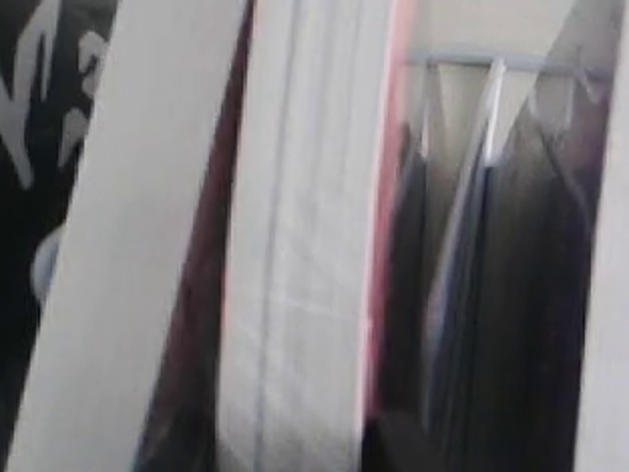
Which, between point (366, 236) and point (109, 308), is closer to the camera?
point (366, 236)

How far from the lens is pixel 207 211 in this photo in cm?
13.5

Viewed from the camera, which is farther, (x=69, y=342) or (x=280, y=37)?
(x=69, y=342)

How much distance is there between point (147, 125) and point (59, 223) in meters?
0.076

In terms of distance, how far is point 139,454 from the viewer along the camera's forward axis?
131 millimetres

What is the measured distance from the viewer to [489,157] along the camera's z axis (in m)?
0.329

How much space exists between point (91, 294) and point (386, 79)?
0.052 metres

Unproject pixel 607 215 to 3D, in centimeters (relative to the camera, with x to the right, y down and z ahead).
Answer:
(3.6, -0.2, 12.2)

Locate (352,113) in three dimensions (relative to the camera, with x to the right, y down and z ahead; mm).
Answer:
(4, -13, 104)

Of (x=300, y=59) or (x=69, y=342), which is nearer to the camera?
(x=300, y=59)

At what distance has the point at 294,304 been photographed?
0.333 feet

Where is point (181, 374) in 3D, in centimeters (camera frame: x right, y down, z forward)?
(-1.8, 1.9, 13.6)

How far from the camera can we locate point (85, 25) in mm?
196

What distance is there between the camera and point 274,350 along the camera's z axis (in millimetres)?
101

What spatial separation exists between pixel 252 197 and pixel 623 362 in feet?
0.164

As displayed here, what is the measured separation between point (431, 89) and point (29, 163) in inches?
7.08

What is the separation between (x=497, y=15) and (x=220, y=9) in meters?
0.221

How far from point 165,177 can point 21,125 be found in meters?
0.062

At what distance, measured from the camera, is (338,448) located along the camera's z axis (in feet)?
0.332

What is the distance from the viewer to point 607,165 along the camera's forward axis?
0.122 meters

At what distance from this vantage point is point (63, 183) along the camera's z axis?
200 mm
